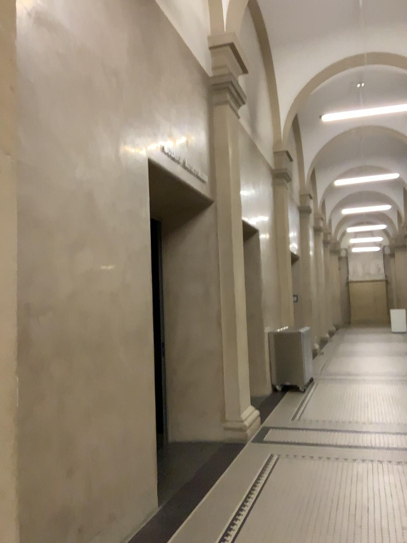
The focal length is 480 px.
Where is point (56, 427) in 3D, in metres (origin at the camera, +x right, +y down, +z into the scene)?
(-0.79, 0.83, 2.58)

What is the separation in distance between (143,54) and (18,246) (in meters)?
2.36

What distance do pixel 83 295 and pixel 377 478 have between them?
115 inches

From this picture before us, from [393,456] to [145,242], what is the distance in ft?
10.2

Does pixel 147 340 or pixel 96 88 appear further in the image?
pixel 147 340

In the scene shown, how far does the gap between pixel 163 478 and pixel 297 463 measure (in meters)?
1.25

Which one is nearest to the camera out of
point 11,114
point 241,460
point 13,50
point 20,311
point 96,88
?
point 11,114

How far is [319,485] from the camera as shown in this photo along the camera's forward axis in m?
3.93

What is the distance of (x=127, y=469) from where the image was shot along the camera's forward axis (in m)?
3.30

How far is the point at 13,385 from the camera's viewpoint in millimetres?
1748

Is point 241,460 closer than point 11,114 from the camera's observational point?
No

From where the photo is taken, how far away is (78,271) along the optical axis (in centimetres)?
285

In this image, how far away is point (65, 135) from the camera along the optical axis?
2.79 m

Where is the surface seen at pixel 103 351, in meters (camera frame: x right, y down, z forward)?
(-0.64, 0.51, 3.07)

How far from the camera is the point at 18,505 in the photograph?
1769 mm

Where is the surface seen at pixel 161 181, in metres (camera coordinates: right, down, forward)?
(-0.40, -0.84, 4.49)

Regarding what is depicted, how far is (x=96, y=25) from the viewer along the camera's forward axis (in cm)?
320

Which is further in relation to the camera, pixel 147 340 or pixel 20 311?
pixel 147 340

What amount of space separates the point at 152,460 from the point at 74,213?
201cm

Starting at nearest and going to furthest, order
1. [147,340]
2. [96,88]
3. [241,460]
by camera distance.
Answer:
[96,88] → [147,340] → [241,460]

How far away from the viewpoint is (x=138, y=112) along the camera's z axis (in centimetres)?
381

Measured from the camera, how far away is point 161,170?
4227 mm

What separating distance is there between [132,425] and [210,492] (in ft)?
3.38
